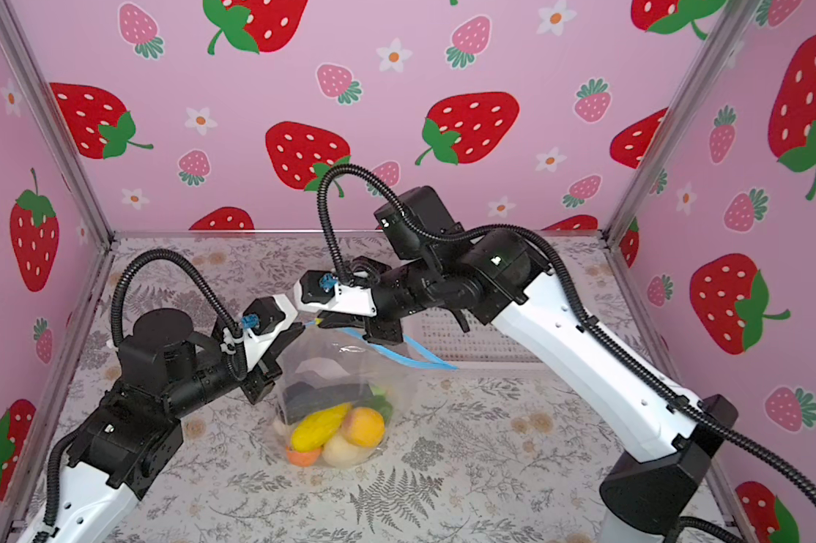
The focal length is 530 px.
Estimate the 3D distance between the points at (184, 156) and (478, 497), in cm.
86.0
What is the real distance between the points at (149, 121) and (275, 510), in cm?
76.5
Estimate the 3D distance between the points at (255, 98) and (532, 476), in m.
0.83
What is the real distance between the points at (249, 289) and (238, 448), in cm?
35.0
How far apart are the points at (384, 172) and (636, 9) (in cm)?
52.4
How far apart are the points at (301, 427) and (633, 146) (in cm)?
88.5
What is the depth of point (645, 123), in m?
1.06
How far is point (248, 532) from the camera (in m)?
0.83
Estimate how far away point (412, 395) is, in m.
0.98
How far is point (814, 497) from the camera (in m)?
0.39
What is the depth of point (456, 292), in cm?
50.4
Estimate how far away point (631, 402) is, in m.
0.46
